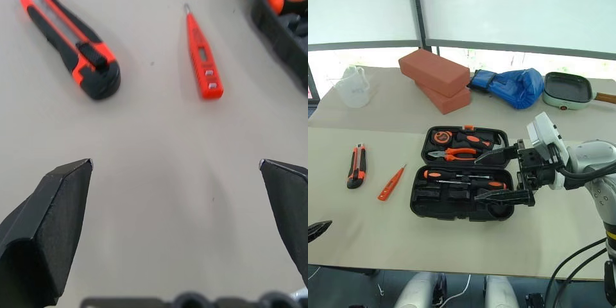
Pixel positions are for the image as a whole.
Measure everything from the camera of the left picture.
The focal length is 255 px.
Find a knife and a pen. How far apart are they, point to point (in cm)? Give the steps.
Knife: pixel (74, 48), depth: about 20.0 cm
Pen: pixel (202, 61), depth: about 20.9 cm
Offset across the image: about 10.3 cm
Depth offset = 20.9 - 20.0 = 0.9 cm
Straight-line distance = sqrt(offset across the image^2 + depth offset^2) = sqrt(10.3^2 + 0.9^2) = 10.3 cm
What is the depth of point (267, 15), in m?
0.220
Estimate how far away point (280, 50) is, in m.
0.220
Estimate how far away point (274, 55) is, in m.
0.228
